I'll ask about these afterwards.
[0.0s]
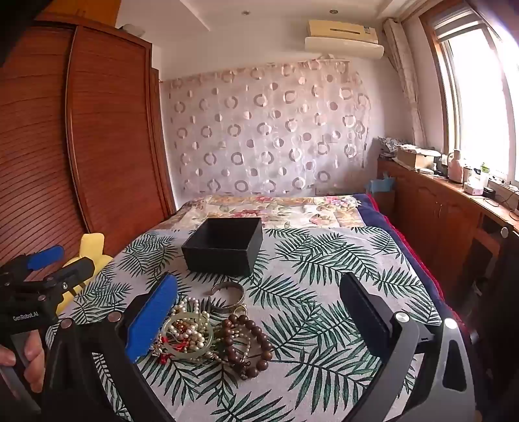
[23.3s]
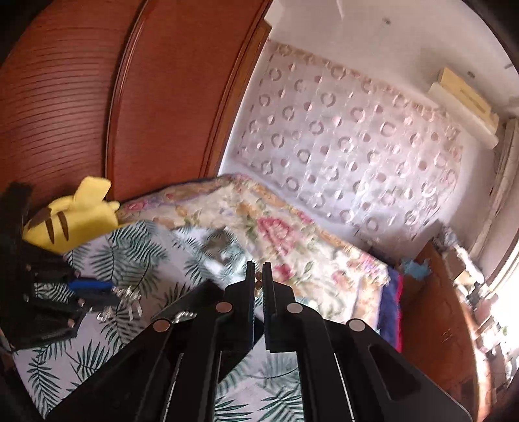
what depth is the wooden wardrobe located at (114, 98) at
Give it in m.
About 0.52m.
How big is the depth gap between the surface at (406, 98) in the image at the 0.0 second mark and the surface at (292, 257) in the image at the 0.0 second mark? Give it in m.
About 1.00m.
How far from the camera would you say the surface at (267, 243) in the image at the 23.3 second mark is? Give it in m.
About 1.00m.
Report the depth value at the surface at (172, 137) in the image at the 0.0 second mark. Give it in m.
About 2.13m.
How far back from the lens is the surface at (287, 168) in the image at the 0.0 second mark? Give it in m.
About 2.14m.
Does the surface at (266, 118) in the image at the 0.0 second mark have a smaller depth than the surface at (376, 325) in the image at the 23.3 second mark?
Nope.
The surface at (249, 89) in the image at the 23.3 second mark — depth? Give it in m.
About 1.90m.
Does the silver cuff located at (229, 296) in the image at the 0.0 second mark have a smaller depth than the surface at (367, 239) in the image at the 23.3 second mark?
Yep.
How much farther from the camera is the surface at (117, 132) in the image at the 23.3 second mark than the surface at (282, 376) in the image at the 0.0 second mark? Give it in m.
0.47m.
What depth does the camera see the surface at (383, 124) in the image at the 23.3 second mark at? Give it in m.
About 1.42m.
